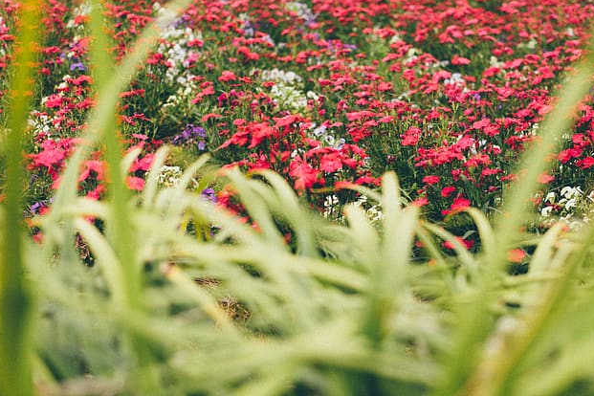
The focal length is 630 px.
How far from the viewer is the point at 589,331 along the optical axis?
2.56 feet

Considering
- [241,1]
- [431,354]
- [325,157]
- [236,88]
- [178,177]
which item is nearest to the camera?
[431,354]

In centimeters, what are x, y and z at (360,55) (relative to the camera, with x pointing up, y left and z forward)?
(96, -43, 426)

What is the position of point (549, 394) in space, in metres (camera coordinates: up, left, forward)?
(-0.22, -0.29, 0.68)

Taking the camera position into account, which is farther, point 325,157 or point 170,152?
point 170,152

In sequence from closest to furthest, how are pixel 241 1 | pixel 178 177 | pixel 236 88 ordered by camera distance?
pixel 178 177
pixel 236 88
pixel 241 1

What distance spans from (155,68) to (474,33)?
2392 millimetres

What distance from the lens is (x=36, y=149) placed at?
350 cm

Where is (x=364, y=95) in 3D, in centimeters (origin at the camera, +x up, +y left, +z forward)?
(58, -39, 354)

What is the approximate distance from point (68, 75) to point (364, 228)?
405 centimetres

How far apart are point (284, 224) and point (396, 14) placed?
13.0 ft

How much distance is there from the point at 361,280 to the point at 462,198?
6.74 feet

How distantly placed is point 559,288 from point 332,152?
205cm

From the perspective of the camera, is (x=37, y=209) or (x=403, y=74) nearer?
(x=37, y=209)

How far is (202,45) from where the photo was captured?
4760 mm

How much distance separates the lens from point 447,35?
463 centimetres

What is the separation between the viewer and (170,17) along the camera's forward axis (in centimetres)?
93

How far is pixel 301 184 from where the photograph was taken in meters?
2.36

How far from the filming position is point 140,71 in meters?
4.31

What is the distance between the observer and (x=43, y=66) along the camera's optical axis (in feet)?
14.5

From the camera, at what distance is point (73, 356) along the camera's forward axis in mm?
1014

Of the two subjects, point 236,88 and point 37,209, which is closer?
point 37,209

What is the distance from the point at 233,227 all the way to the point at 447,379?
1.66ft
